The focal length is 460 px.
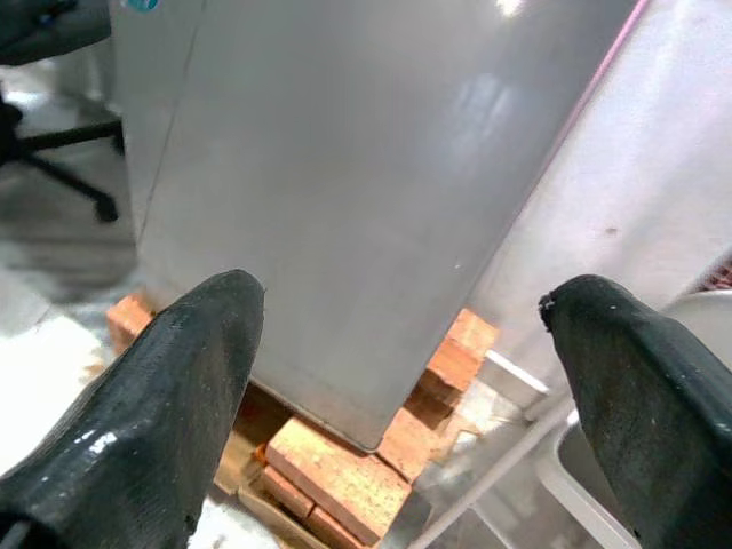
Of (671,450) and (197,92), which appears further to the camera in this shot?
(197,92)

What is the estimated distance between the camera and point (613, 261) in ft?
2.551

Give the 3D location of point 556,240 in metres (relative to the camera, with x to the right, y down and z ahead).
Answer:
(0.331, -0.050, 0.808)

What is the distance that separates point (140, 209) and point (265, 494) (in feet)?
1.530

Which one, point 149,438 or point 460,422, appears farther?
point 460,422

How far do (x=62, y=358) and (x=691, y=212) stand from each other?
1.082m

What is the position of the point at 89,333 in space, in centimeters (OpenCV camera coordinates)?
(-53.3, 12.3, 88.7)

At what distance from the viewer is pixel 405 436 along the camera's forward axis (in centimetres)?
71.6

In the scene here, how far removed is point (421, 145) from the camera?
0.391m

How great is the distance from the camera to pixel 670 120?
25.59 inches

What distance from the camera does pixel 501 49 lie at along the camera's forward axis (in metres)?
0.330

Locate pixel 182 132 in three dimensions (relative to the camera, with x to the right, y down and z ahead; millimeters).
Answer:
(-199, -148, 497)

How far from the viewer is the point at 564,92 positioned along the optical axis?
0.328 meters

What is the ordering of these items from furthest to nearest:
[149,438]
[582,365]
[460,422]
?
[460,422]
[582,365]
[149,438]

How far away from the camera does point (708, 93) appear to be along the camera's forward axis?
2.020 ft

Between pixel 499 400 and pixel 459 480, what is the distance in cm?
19.7

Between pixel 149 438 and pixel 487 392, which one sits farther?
pixel 487 392

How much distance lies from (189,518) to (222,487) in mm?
756

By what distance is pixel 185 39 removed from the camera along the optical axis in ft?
1.435

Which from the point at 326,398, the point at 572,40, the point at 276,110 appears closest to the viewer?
the point at 572,40

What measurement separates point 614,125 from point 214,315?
2.481ft

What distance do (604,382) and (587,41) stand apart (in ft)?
0.998

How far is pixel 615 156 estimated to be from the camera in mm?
704
